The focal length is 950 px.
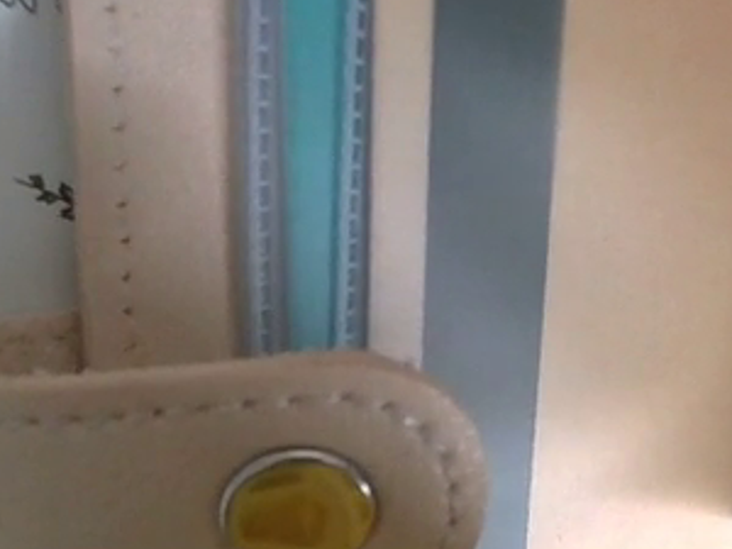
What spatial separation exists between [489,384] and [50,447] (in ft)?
0.145

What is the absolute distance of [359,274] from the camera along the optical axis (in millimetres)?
82

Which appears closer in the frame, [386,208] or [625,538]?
[386,208]

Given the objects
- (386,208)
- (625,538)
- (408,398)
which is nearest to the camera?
(408,398)

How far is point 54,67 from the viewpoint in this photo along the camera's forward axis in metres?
0.076

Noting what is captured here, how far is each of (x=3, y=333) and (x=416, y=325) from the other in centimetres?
3.5

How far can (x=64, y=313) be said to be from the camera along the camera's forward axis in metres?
0.080

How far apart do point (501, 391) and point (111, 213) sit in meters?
0.039

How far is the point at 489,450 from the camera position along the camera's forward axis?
0.092 m

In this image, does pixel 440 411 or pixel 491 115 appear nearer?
pixel 440 411

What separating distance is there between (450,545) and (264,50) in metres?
0.042

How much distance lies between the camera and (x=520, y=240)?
8.7 cm

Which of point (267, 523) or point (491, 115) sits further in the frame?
point (491, 115)

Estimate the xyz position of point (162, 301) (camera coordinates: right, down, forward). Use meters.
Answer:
(-0.017, 0.002, 0.080)

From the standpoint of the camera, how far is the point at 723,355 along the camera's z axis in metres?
0.101

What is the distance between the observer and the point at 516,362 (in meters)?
0.090

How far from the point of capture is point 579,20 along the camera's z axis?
8.4 centimetres

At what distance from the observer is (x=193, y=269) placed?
0.080m

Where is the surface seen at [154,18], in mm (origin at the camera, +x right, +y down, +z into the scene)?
(-16, -20, 75)

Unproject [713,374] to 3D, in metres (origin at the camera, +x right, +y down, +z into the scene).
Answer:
(0.038, 0.011, 0.101)

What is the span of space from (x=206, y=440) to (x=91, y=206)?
28mm

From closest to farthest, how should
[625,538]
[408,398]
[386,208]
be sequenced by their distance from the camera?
[408,398] < [386,208] < [625,538]

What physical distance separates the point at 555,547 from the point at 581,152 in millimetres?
41
